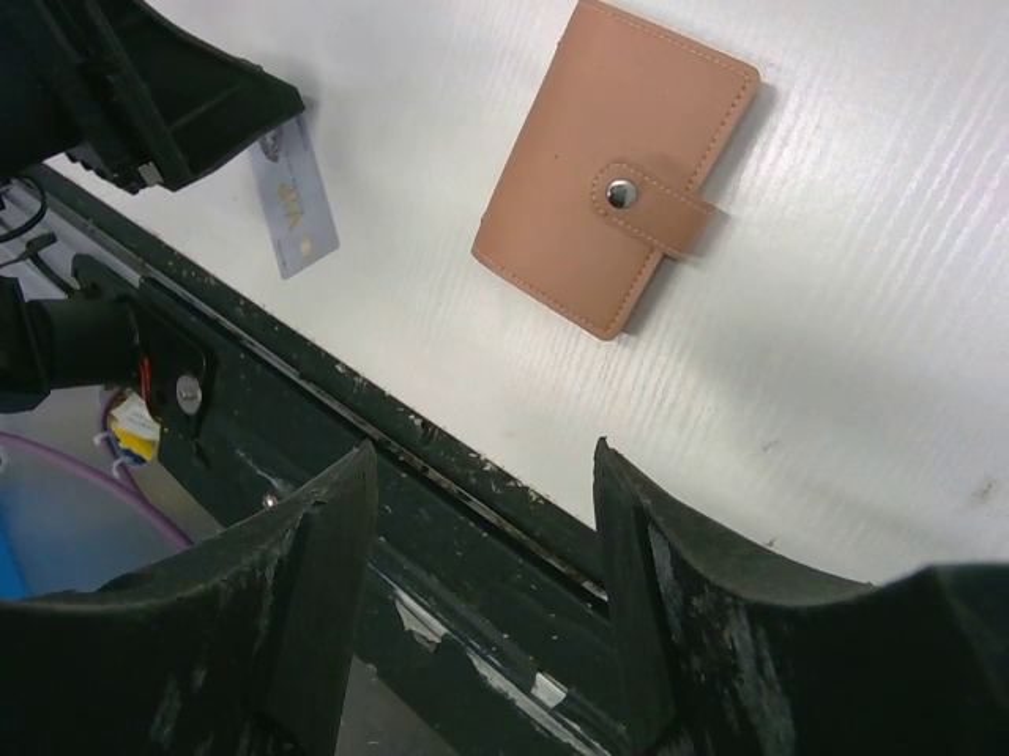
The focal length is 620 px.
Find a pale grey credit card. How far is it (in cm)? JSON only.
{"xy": [292, 192], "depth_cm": 34.7}
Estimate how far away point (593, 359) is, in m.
0.255
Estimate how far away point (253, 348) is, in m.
0.396
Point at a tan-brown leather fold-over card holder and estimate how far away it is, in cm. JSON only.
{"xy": [639, 106], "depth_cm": 21.3}
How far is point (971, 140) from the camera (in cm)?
17.8
